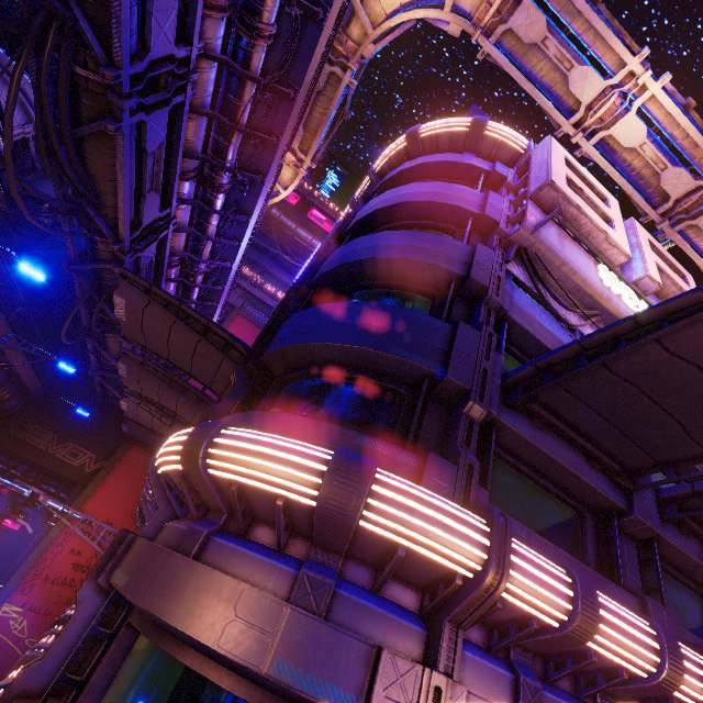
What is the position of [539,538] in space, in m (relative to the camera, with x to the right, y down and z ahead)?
(3.22, 3.20, 6.00)

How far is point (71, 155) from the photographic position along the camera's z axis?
808 cm

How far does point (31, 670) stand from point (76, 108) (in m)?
10.5

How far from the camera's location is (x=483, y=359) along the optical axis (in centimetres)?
682

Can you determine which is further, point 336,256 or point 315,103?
point 315,103

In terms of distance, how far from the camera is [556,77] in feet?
39.9

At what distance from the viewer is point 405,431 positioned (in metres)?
6.05

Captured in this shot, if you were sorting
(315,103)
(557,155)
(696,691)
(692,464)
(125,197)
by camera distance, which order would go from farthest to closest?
1. (315,103)
2. (557,155)
3. (125,197)
4. (692,464)
5. (696,691)

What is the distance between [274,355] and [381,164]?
10.7m

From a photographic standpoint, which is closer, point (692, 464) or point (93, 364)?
point (692, 464)

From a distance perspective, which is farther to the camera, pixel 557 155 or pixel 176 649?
pixel 557 155

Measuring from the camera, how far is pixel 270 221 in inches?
1780

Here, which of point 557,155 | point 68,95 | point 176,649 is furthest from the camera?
point 557,155

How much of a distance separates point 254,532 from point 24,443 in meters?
26.5

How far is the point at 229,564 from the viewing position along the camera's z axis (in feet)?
15.2

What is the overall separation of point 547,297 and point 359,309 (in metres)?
5.50

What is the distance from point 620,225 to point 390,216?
6884mm

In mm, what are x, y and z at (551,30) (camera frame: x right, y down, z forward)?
(6617, -10605, 11602)

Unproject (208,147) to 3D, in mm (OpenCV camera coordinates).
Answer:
(-5056, -7187, 12398)

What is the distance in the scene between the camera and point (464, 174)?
12.1 meters

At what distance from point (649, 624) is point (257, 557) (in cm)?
596

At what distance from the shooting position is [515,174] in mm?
12180

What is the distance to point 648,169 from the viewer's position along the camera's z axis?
516 inches
